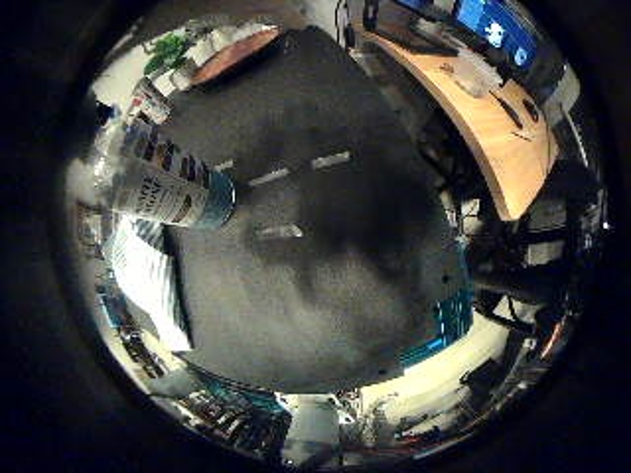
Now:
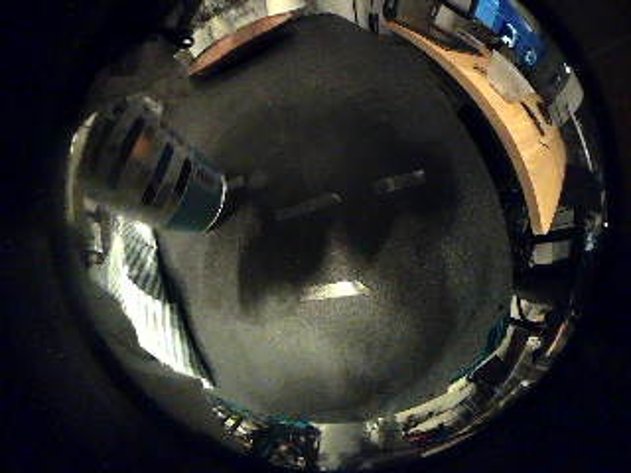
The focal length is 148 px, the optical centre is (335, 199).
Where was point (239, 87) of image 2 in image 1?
[234, 98]
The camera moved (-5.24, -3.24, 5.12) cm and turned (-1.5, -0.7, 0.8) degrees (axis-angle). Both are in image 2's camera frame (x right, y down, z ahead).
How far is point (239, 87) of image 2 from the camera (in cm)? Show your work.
Match in image 1: (234, 98)
Lens distortion: too large to triangulate
Estimated depth ≈ 14.7 cm
